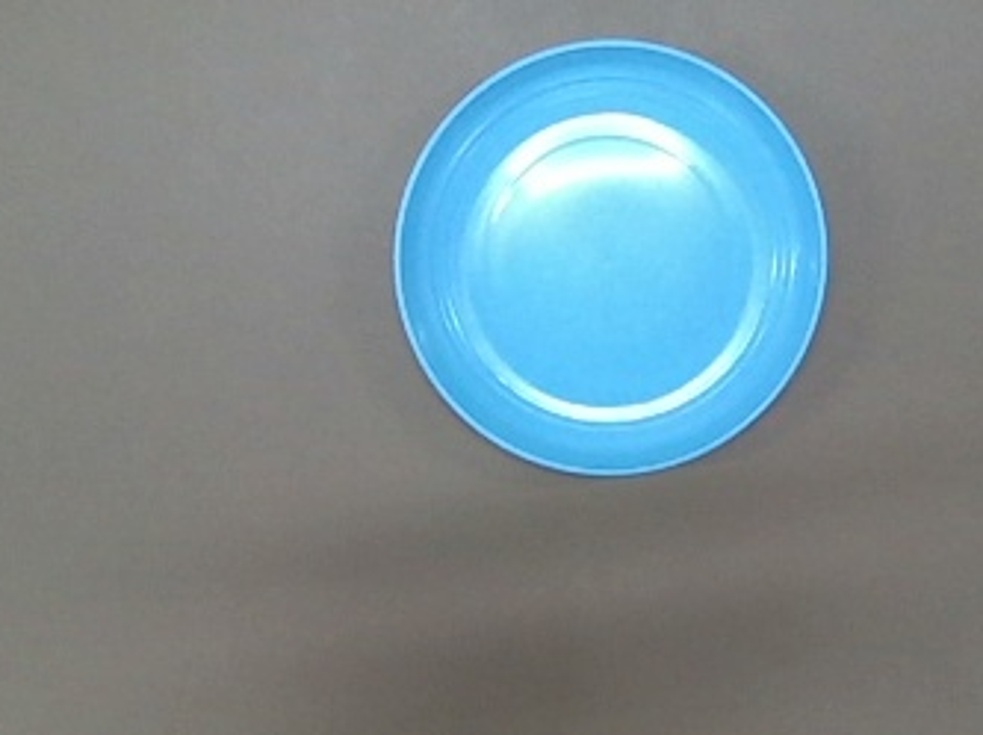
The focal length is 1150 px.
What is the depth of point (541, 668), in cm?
57.5
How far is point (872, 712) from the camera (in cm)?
57.6
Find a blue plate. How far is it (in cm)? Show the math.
Location: (612, 222)
Opposite edges: (611, 42), (611, 473)
Size in the image = 473 − 42 = 431 px
Real size ≈ 19.8 cm
Depth = focal length × real size / size in the image = 1150 × 19.8 / 431 = 52.8 cm
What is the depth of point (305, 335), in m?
0.554
